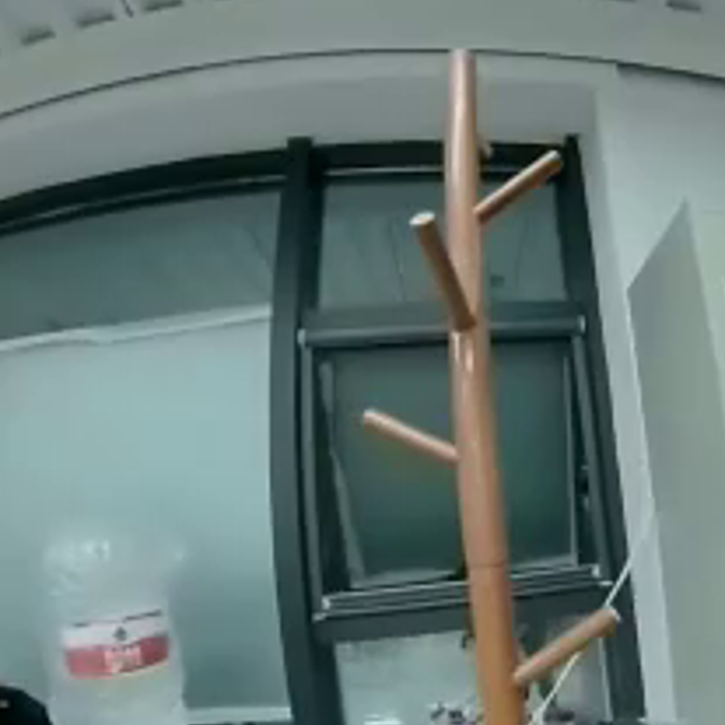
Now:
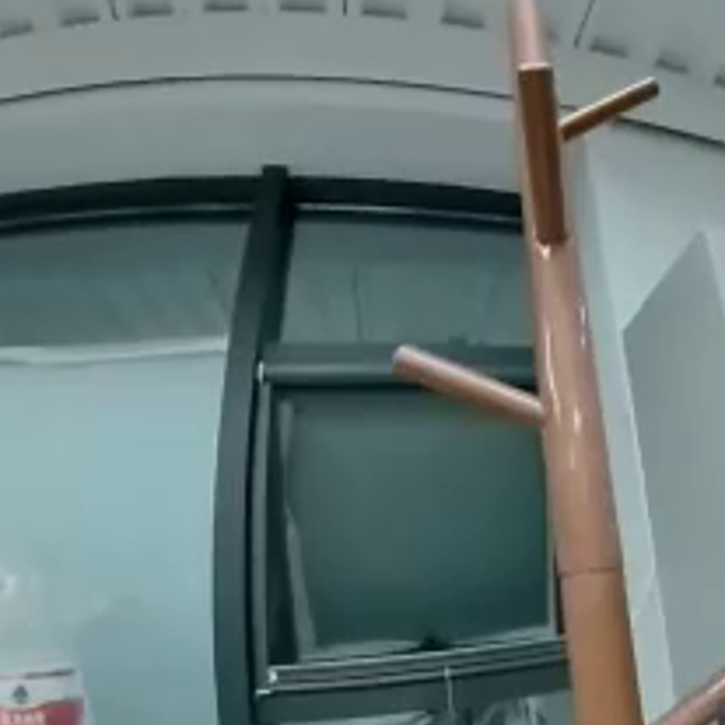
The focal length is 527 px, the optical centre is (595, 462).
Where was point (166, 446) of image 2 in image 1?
[223, 408]
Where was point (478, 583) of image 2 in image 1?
[504, 517]
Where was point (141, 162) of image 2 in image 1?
[173, 146]
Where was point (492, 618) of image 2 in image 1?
[524, 547]
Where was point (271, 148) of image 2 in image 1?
[293, 122]
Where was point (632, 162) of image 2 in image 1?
[644, 107]
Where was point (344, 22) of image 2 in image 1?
out of view
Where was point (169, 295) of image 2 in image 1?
[217, 265]
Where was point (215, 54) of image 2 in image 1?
[229, 39]
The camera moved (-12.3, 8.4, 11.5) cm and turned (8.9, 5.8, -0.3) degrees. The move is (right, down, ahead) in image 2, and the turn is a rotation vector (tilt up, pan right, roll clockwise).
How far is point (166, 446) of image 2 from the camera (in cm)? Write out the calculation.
Same point in image 1: (223, 408)
Lens distortion: too large to triangulate
Estimated depth ≈ 120.2 cm
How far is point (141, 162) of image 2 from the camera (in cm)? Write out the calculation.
Same point in image 1: (173, 146)
Lens distortion: too large to triangulate
Estimated depth ≈ 124.1 cm
